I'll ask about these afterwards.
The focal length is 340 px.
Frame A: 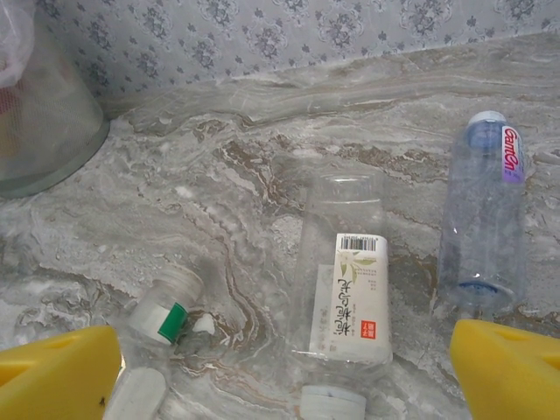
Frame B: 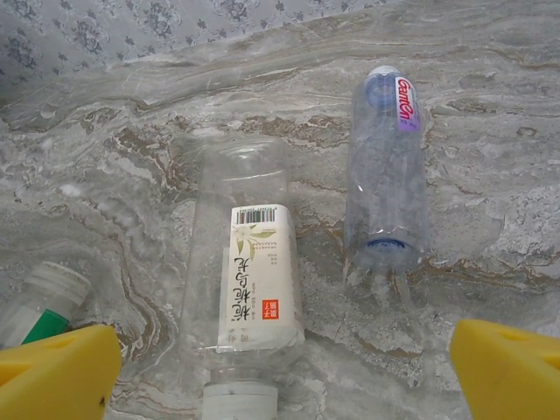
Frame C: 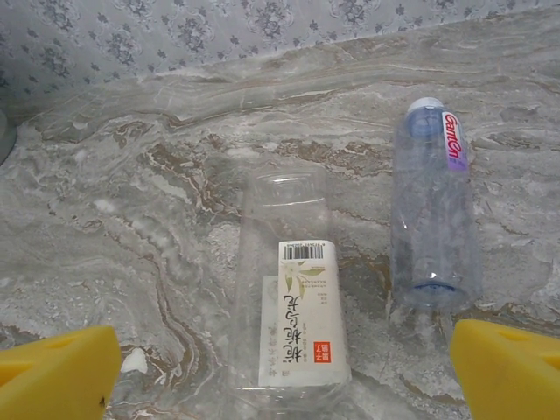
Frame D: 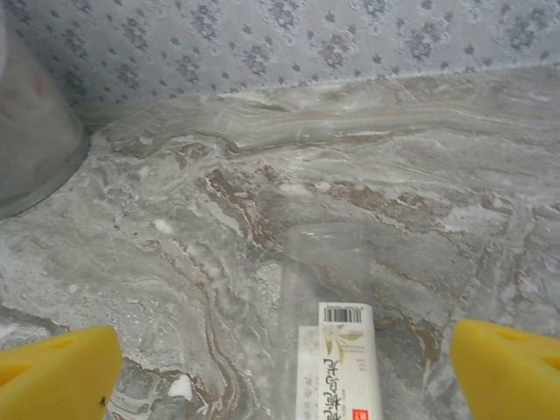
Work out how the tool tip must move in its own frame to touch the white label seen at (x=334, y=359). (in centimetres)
To get to the white label seen at (x=334, y=359): 3.3 centimeters right, 10.6 centimeters down and 8.6 centimeters forward.
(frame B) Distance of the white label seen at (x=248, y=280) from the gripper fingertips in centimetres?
10.6 centimeters.
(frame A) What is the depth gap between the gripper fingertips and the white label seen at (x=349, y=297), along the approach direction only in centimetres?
The white label seen at (x=349, y=297): 11.3 centimeters.
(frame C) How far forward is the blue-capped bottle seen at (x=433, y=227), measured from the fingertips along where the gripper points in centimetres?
12.0 centimeters more.
